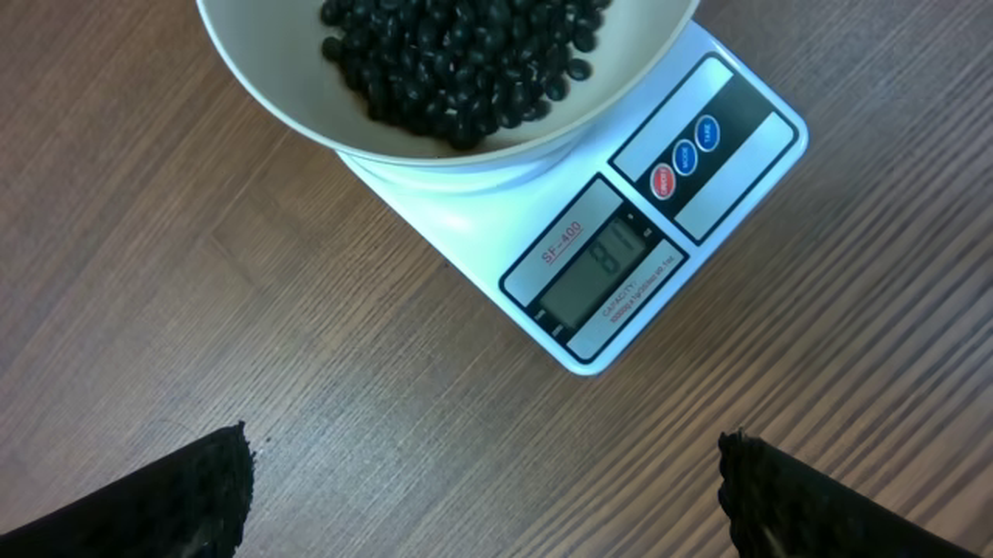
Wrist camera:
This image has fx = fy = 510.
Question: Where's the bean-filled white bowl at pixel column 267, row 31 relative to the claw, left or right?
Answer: I'd say left.

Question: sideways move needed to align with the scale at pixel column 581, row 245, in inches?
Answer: Roughly 1.5 in right.

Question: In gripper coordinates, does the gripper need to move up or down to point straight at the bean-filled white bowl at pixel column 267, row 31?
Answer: Shift up.

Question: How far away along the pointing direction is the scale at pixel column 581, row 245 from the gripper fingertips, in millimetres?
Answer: The scale at pixel column 581, row 245: 137 mm.

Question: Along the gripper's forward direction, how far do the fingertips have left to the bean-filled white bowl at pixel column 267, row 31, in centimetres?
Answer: It's 13.6 cm.

